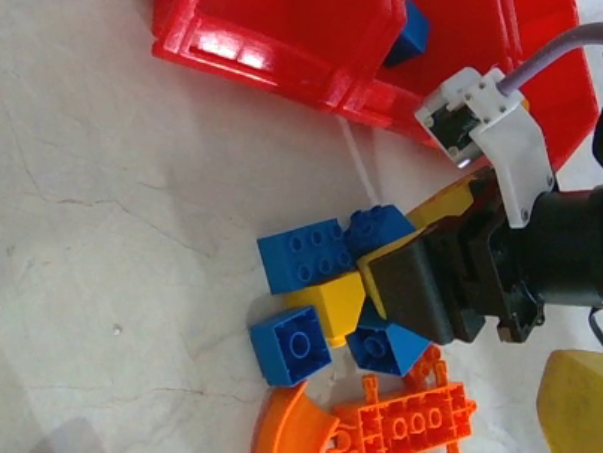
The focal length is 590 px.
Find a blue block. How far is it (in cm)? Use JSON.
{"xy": [288, 340], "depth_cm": 29.9}
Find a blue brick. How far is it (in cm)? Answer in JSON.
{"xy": [385, 347], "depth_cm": 33.0}
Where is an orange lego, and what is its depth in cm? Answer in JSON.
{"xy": [296, 429], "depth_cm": 29.7}
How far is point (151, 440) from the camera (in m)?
0.266
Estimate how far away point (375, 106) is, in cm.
36.4
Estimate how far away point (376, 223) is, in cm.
34.7
